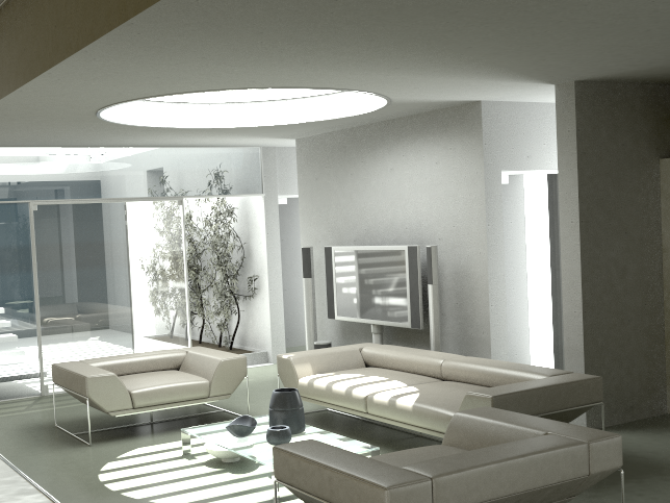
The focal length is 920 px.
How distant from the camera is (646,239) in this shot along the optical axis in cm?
761

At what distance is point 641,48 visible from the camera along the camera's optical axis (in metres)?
5.88

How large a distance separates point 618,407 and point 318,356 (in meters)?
2.51

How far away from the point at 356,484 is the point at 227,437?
2.68 metres

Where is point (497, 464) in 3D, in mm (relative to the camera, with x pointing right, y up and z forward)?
(746, -979, 4251)

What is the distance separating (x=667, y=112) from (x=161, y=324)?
5879 millimetres

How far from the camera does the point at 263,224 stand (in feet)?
37.5

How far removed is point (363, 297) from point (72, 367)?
2.97m

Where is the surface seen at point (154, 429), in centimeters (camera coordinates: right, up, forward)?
(-157, -155, 793)

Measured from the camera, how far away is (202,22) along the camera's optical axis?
4.43m

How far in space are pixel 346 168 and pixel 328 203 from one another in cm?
54

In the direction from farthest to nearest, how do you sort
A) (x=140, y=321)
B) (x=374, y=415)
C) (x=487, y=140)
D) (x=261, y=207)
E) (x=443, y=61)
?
(x=261, y=207) > (x=140, y=321) > (x=487, y=140) > (x=374, y=415) > (x=443, y=61)

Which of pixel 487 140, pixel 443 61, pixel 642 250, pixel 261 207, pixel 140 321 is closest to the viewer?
pixel 443 61

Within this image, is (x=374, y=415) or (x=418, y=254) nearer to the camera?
(x=374, y=415)

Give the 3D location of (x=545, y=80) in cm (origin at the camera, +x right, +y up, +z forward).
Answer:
(158, 128, 706)

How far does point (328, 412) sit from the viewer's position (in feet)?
27.3

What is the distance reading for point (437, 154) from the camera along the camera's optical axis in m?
8.56

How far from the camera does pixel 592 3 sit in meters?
4.53

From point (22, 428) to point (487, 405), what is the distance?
449cm

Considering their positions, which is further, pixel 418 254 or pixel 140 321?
pixel 140 321

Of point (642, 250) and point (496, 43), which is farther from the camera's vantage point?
point (642, 250)

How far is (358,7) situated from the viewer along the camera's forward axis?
170 inches

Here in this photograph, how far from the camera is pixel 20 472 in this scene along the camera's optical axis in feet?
21.8
